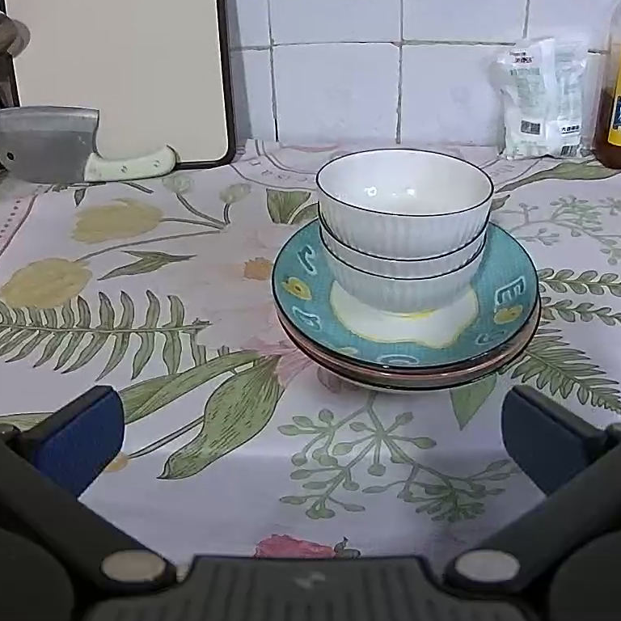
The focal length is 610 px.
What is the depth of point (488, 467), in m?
0.374
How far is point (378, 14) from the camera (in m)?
0.657
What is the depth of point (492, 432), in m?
0.382
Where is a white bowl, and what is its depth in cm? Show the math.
Position in the image: (404, 228)
Edges: (318, 201), (489, 207)
Span in the image = √((489 - 318)² + (207 - 201)²) = 171 px
Real span ≈ 11.0 cm
Distance = focal length × real span / span in the image = 610 × 11.0 / 171 = 39.2 cm
